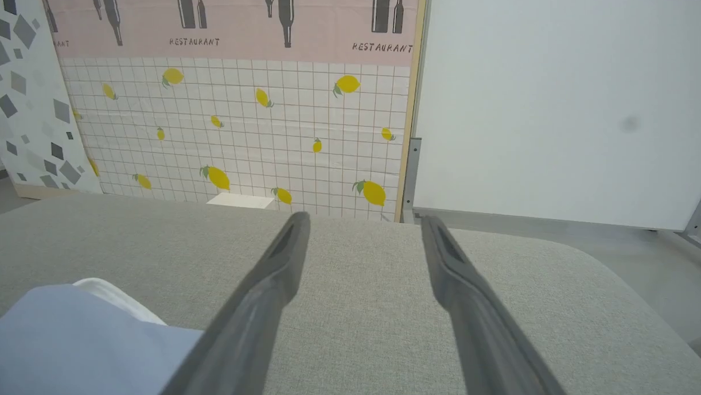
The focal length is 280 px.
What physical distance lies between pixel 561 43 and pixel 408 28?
51.4cm

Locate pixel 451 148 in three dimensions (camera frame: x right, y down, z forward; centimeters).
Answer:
(38.4, -18.6, 106.2)

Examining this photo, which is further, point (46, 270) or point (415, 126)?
point (415, 126)

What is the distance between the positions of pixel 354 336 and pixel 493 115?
97.4 cm

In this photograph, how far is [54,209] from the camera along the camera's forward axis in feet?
1.636

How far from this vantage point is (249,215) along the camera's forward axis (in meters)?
0.499

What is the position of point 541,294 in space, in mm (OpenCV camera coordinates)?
(235, 120, 342)

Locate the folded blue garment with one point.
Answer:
(73, 345)

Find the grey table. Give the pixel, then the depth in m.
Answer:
(521, 277), 0.371 m

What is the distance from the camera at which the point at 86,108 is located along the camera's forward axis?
1.035 metres

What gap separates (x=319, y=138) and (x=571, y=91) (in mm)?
861

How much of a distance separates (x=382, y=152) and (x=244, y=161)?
19.59 inches

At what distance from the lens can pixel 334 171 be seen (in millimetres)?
994

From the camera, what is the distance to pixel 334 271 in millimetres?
363

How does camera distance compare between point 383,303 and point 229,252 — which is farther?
point 229,252

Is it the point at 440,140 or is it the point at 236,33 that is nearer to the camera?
the point at 236,33

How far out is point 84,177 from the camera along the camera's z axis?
1.175m

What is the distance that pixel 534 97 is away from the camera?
3.099 feet

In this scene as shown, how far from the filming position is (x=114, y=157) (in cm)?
110.7
